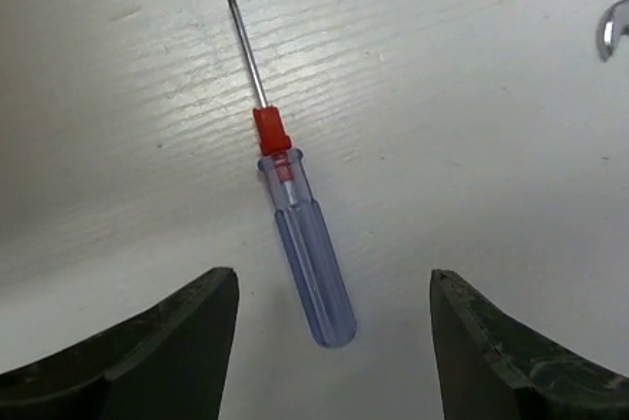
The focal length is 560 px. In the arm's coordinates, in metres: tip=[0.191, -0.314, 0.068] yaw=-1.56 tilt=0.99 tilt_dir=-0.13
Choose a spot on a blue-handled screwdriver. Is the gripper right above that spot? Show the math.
Blue-handled screwdriver: pixel (300, 221)
Spot straight below the gripper: (308, 279)
Gap right in the picture ≈ -0.004 m
Gap up in the picture ≈ 0.020 m
Picture right, in the arm's axes = (cos(yaw), sin(yaw)) = (cos(-1.56), sin(-1.56)) = (0.011, -1.000)
Picture up, in the arm's axes = (-sin(yaw), cos(yaw)) = (1.000, 0.011)
Move = gap right × picture right + gap up × picture up = -0.004 × (0.011, -1.000) + 0.020 × (1.000, 0.011) = (0.020, 0.004) m
Goal = tip + move = (0.191, -0.314) + (0.020, 0.004) = (0.211, -0.310) m
Distance to move = √(0.020² + 0.004²) = 0.02040 m
Lined up (within 0.02 m)? 0.02040 ≥ 0.02, so no
